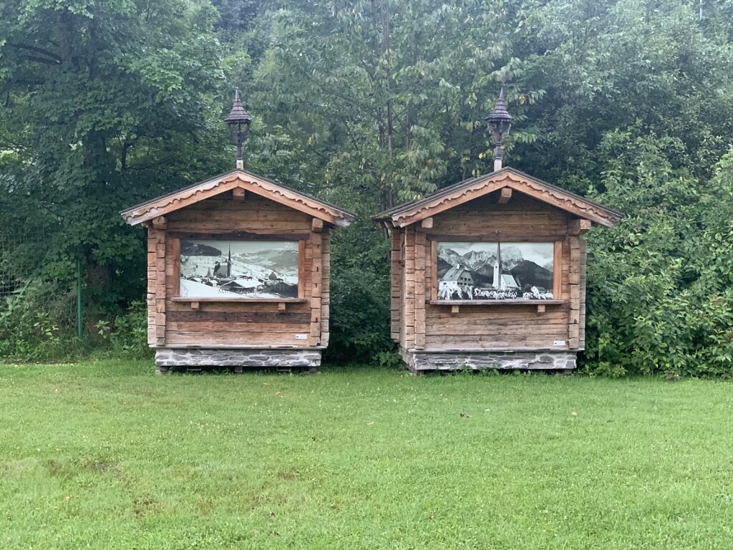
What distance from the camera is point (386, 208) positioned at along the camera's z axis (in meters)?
16.0

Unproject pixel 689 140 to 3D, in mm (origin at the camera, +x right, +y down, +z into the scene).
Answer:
(8257, -3429, 16781)

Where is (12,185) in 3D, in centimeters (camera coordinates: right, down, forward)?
(-736, -185, 1366)

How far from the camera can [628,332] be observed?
11016mm

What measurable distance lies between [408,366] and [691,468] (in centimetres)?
604

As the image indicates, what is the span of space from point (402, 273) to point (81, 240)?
6.50 metres

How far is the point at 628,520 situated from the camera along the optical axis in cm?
471

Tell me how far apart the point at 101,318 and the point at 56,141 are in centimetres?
374

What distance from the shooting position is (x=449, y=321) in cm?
1078

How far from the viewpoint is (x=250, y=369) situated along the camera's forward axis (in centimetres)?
1113

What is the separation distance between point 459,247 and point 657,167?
7397 mm

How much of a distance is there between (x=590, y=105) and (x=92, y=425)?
1472 centimetres

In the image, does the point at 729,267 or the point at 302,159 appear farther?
the point at 302,159

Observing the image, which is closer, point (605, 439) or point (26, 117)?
point (605, 439)

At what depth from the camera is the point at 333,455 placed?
614cm

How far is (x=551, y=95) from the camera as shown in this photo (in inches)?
687

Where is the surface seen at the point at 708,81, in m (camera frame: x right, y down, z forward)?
(8.95, -5.05, 17.20)

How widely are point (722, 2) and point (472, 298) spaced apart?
18629mm

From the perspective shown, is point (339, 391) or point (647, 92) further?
point (647, 92)

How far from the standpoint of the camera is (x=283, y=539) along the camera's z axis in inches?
173

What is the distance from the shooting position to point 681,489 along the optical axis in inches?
207

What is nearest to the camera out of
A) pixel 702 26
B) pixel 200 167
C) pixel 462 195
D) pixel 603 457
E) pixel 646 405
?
pixel 603 457

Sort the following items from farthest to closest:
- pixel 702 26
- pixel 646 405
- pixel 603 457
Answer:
pixel 702 26 > pixel 646 405 > pixel 603 457
